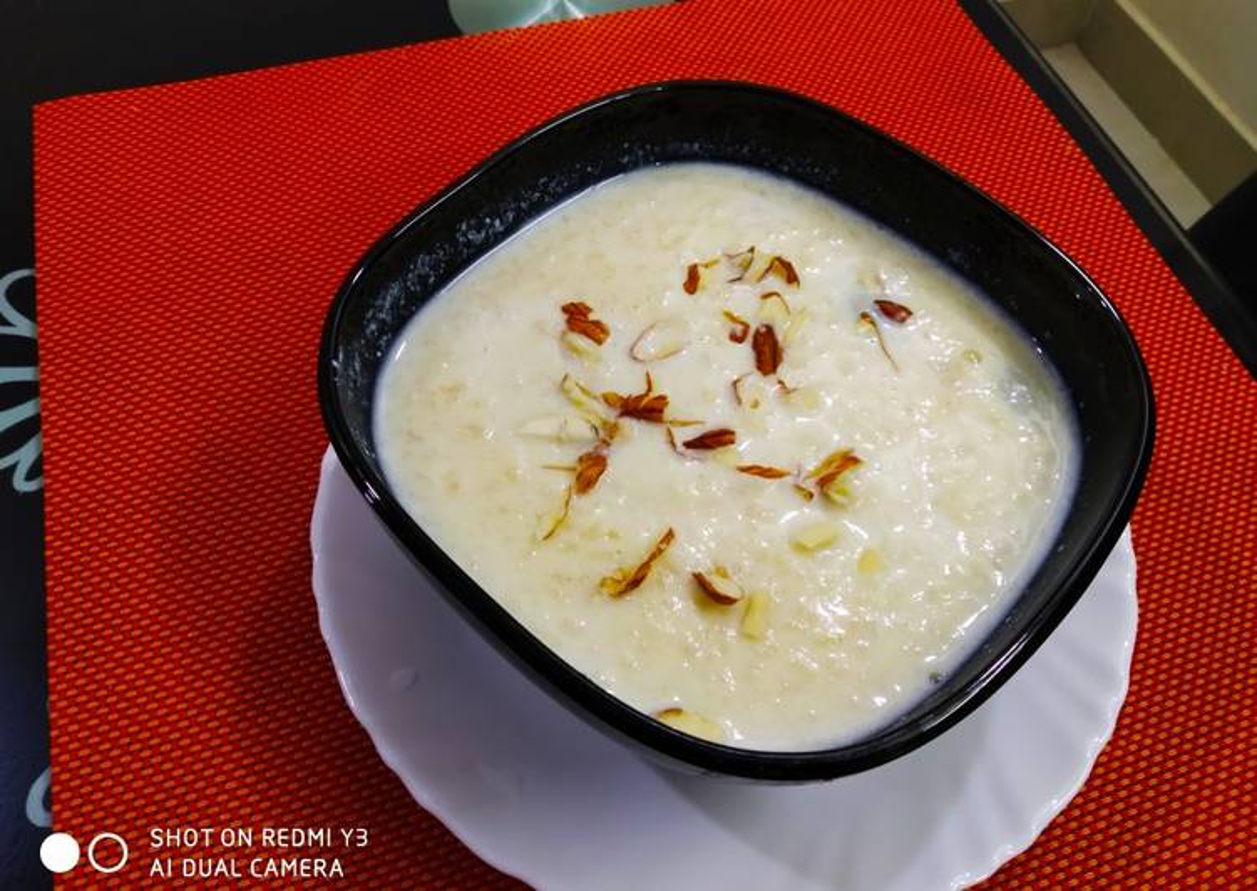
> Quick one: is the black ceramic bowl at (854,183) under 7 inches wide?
Yes.
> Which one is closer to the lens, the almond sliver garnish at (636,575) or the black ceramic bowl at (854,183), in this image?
The almond sliver garnish.
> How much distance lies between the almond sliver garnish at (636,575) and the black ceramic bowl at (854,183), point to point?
Roughly 3.5 inches.
